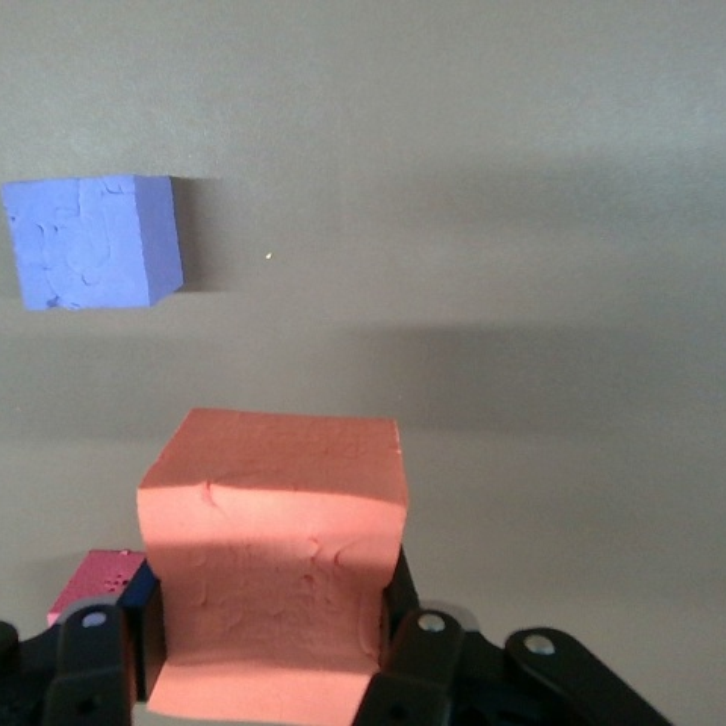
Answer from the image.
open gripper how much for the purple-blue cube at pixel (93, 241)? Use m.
0.08 metres

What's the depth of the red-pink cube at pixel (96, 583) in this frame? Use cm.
36 centimetres

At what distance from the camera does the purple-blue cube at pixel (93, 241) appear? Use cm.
26 centimetres

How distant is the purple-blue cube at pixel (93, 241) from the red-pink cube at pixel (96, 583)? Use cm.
22 centimetres

